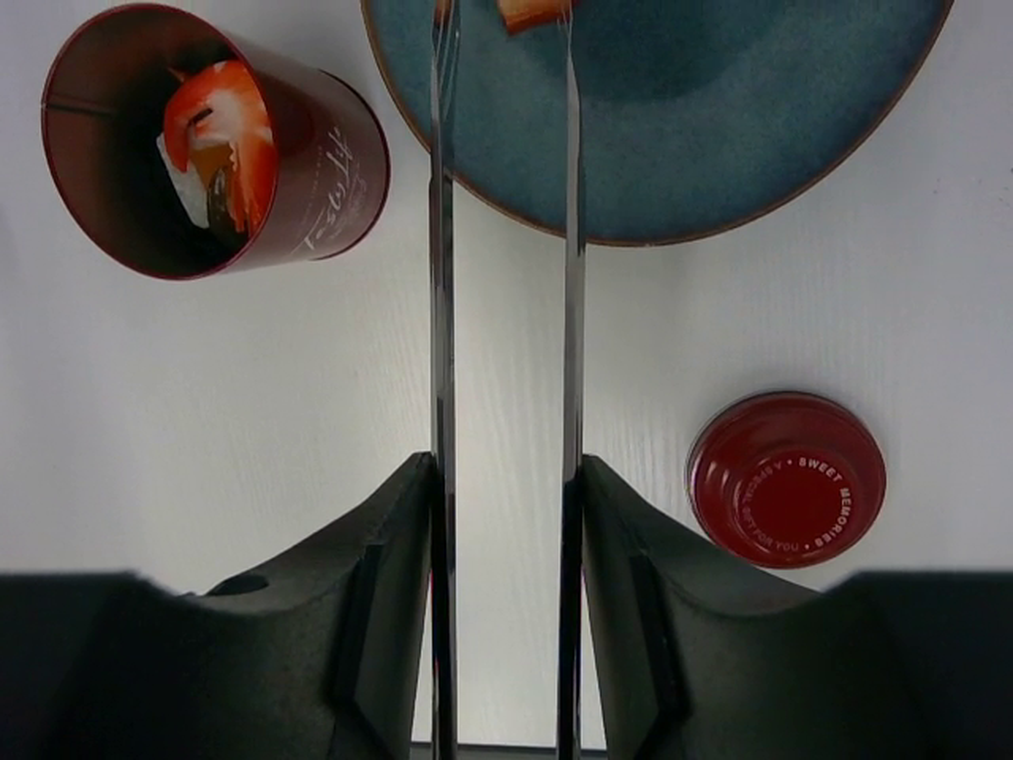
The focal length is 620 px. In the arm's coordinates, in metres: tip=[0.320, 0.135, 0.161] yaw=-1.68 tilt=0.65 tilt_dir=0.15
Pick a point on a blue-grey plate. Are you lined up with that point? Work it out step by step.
Blue-grey plate: at (725, 103)
Where the gripper would land if lowered vertically: (570, 352)
Offset right in the picture ~ 0.062 m
Offset up in the picture ~ 0.104 m
Picture right, in the arm's axes = (cos(yaw), sin(yaw)) = (cos(-1.68), sin(-1.68)) = (-0.109, -0.994)
Picture up, in the arm's axes = (-sin(yaw), cos(yaw)) = (0.994, -0.109)
Move = offset right * picture right + offset up * picture up = 0.062 * (-0.109, -0.994) + 0.104 * (0.994, -0.109) = (0.097, -0.073) m
New position = tip + move = (0.320, 0.135) + (0.097, -0.073) = (0.417, 0.062) m
Distance to move = sqrt(0.097**2 + (-0.073)**2) = 0.121 m
Lined up (within 0.02 m)? 0.121 >= 0.02, so no
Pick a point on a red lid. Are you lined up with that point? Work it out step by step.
Red lid: at (785, 475)
Where the gripper would land if lowered vertically: (570, 352)
Offset right in the picture ~ 0.096 m
Offset up in the picture ~ -0.046 m
Picture right, in the arm's axes = (cos(yaw), sin(yaw)) = (cos(-1.68), sin(-1.68)) = (-0.109, -0.994)
Picture up, in the arm's axes = (-sin(yaw), cos(yaw)) = (0.994, -0.109)
Move = offset right * picture right + offset up * picture up = 0.096 * (-0.109, -0.994) + (-0.046) * (0.994, -0.109) = (-0.056, -0.090) m
New position = tip + move = (0.320, 0.135) + (-0.056, -0.090) = (0.264, 0.045) m
Distance to move = sqrt((-0.056)**2 + (-0.090)**2) = 0.106 m
Lined up (within 0.02 m)? 0.106 >= 0.02, so no
